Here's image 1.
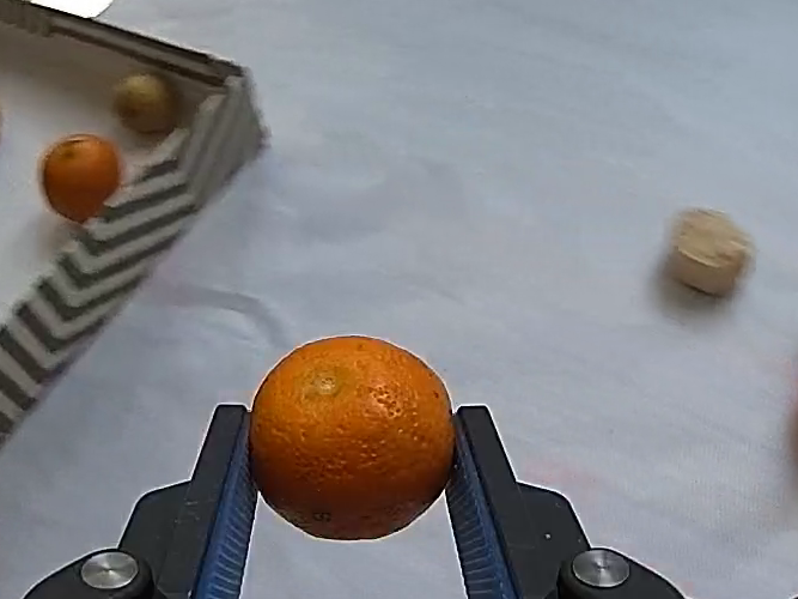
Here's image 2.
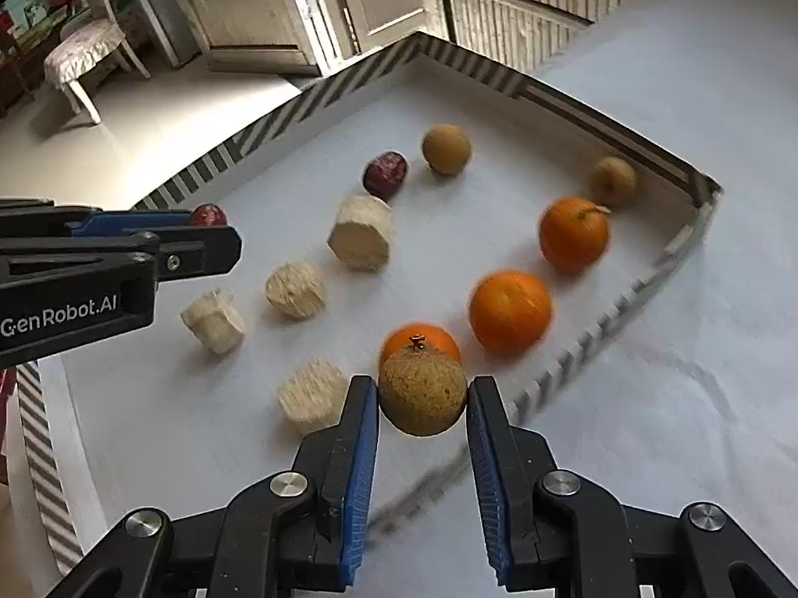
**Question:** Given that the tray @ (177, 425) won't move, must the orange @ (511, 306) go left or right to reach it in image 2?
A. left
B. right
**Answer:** A

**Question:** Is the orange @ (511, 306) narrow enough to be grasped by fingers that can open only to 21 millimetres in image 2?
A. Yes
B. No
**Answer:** B

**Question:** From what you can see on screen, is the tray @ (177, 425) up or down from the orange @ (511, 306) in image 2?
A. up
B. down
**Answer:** B

